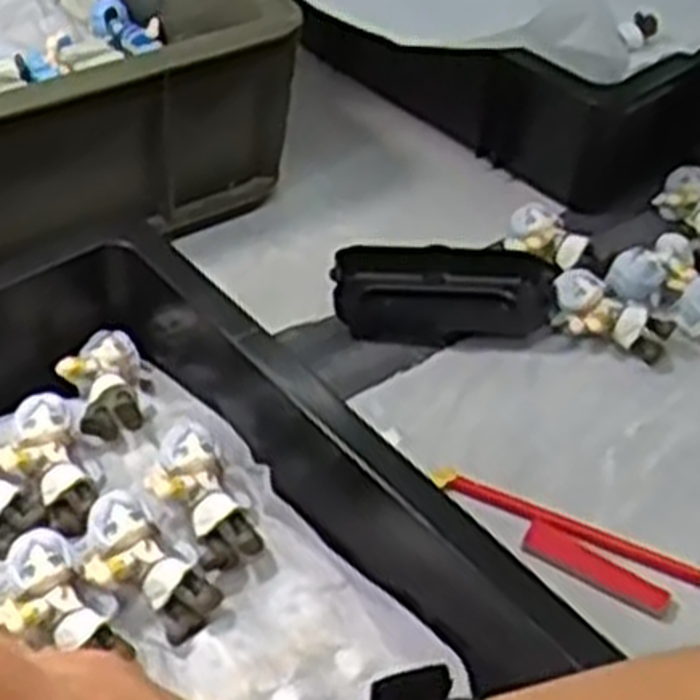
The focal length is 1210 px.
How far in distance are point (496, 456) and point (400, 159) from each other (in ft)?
0.702

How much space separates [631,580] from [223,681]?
0.177 meters

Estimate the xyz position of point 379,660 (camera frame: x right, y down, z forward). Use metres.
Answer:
(0.010, 0.114, 0.463)

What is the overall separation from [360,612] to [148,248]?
0.182 meters

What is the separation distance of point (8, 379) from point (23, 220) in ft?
0.295

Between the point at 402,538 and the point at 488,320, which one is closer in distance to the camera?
the point at 402,538

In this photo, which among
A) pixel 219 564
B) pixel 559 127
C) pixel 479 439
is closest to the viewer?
pixel 219 564

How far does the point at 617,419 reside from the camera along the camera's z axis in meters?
0.582

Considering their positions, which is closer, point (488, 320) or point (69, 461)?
point (69, 461)

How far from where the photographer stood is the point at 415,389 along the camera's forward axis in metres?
0.600

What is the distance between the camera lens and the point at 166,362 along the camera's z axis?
0.561 meters

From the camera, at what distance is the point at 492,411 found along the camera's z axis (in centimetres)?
59.7

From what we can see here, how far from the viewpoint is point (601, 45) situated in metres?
0.623

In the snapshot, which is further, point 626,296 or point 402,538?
point 626,296

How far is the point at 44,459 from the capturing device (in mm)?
500

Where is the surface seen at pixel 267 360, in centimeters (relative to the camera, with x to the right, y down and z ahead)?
(-3.3, 0.4, 48.9)

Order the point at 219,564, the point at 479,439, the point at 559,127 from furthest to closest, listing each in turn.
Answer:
the point at 559,127
the point at 479,439
the point at 219,564

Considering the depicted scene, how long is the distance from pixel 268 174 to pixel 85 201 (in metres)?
0.119

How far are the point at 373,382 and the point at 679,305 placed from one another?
0.505 ft

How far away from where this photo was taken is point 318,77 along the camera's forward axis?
762 mm

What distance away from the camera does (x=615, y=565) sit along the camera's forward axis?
20.65 inches

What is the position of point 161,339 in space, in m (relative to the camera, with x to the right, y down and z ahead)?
(-0.088, -0.005, 0.564)

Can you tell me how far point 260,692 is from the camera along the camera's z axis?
1.485ft
